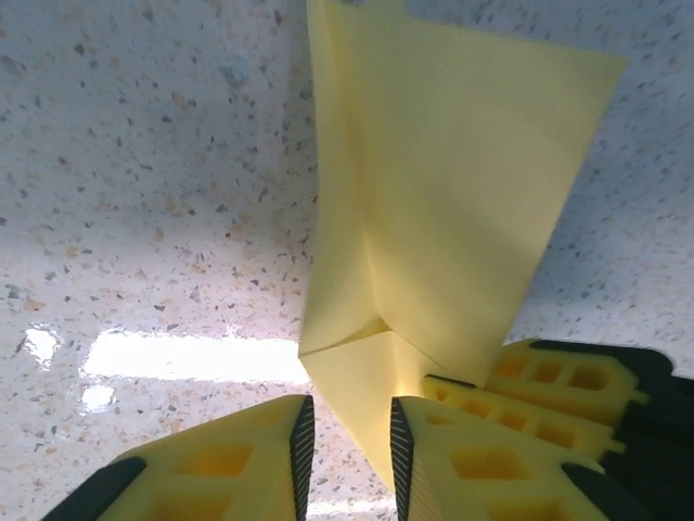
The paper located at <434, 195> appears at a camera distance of 12.1 cm.
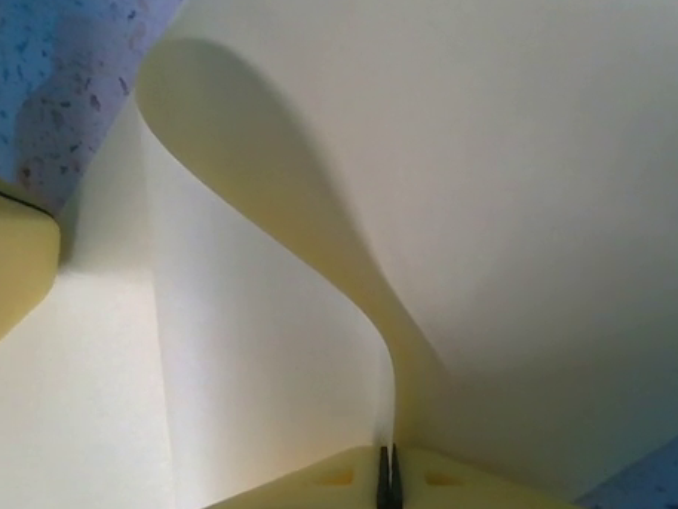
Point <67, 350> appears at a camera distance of 12.3 cm.
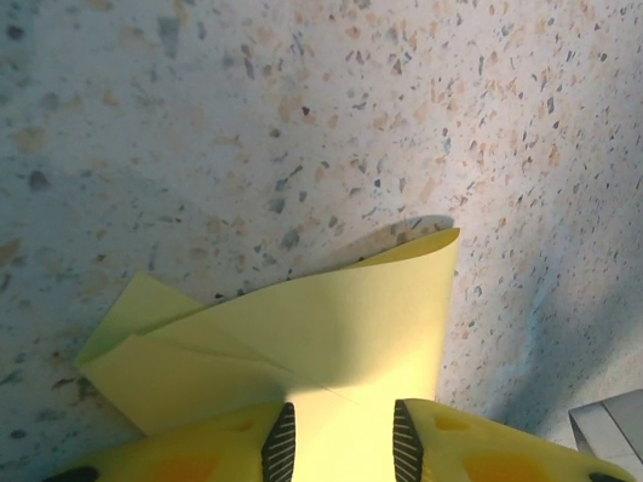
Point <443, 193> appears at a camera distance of 10.3 cm.
